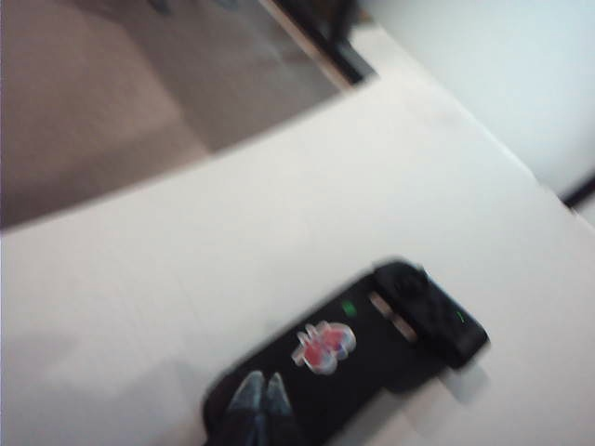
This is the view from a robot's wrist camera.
> How far is the point at (79, 45) located from the wide black gamepad-style remote control located at (345, 368) in meters?
1.531
> is the wide black gamepad-style remote control located at (345, 368) closer than 0.1 m to the camera
(yes/no)
No
> the depth at the point at (293, 64) in meters?
1.647
> Is the distance from the camera to the point at (298, 18) smaller than the distance from the camera to the point at (580, 349)? (yes/no)
No
> Is the point at (255, 334) in front of the point at (537, 130), as seen from the camera? (yes/no)
Yes
> How far back from the lens is the point at (422, 245) in meters?
0.431
> What's the depth to the point at (79, 45) in meters?
1.420
> I'd like to know the distance between the point at (537, 130) and the point at (422, 245). Measure in meters.
0.896
